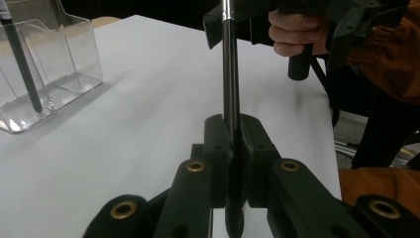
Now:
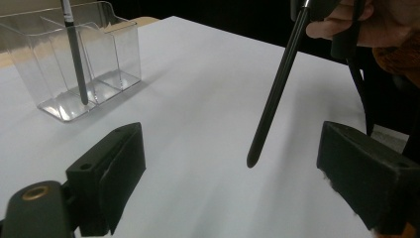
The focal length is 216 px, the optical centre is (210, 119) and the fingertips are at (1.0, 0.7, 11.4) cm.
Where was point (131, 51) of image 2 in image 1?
[88, 51]
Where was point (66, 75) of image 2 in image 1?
[13, 82]
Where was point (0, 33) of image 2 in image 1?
out of view
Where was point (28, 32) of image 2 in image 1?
out of view
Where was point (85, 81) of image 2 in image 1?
[36, 88]
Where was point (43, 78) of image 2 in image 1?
out of view
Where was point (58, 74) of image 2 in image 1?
[3, 82]
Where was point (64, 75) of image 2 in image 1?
[11, 82]
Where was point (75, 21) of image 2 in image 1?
[18, 20]
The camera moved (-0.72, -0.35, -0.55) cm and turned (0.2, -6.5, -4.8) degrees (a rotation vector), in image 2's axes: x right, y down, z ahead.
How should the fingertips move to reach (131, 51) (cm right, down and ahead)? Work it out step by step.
Same point in image 1: (88, 51)
Lens distortion: small
With the camera's turn undone = (88, 51) rotated by (-0.2, 6.5, 4.8) degrees = (124, 47)
Disparity in x = 124 - 131 = -7 px, too small to triangulate
Estimated depth ≈ 28.6 cm
Right of the camera ≈ -10.6 cm
Down from the camera ≈ -9.1 cm
Offset = (right, down, depth) - fingertips = (-10.6, -9.1, 28.6) - (1.0, 0.7, 11.4) = (-11.6, -9.8, 17.2) cm
Would closing now pinch that exact spot? no
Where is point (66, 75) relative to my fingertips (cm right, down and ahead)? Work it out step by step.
Same point in image 1: (13, 82)
Lens distortion: small, but there's too little parallax to triangulate reliably
Estimated depth ≈ 22.0 cm
Right of the camera = (x - centre x) × depth / focal length = (66 - 210) × 22.0 / 216 = -14.7 cm
Down from the camera = (y - centre y) × depth / focal length = (75 - 119) × 22.0 / 216 = -4.5 cm
Offset = (right, down, depth) - fingertips = (-14.7, -4.5, 22.0) - (1.0, 0.7, 11.4) = (-15.7, -5.2, 10.6) cm
Would closing now pinch that exact spot? no
